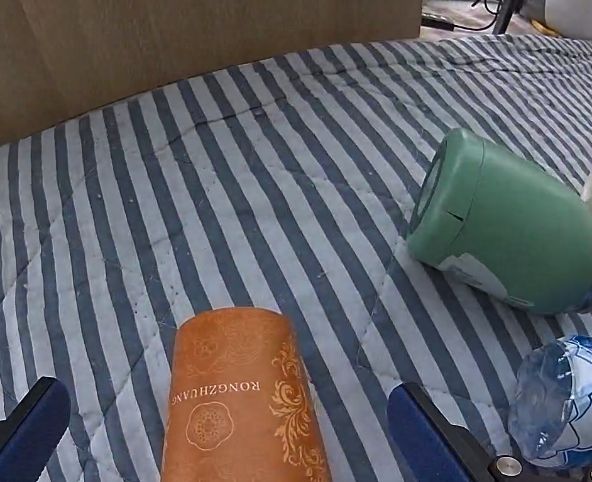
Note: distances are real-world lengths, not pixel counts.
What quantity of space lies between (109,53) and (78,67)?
0.03 metres

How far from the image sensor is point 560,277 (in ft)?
0.54

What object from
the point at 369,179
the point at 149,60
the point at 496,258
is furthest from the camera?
the point at 149,60

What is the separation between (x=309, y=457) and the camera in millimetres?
116

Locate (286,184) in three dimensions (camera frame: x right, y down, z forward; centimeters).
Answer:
(-0.6, -3.7, 24.9)

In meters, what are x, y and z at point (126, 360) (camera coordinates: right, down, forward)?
(-0.088, 0.063, 0.182)

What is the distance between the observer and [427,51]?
1.135 ft

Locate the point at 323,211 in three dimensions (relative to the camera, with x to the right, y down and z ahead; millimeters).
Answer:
(17, -18, 240)

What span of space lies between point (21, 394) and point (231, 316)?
0.14m

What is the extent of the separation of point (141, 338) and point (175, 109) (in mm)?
181

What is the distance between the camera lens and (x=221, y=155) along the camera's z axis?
0.26 metres

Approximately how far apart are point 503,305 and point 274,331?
0.15 meters

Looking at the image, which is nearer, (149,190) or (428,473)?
(428,473)

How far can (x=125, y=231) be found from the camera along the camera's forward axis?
22.4cm

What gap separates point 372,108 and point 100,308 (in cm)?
24.2

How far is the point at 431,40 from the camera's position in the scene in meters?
0.37

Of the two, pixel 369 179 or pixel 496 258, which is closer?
pixel 496 258

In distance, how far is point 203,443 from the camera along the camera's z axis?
113 mm

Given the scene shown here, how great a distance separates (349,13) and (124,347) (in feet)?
1.16

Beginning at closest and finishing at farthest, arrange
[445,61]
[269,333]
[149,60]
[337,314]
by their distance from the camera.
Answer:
[269,333], [337,314], [149,60], [445,61]

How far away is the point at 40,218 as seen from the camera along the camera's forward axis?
0.737 feet

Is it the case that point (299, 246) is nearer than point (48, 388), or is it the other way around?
point (48, 388)

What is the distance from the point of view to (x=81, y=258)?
212mm
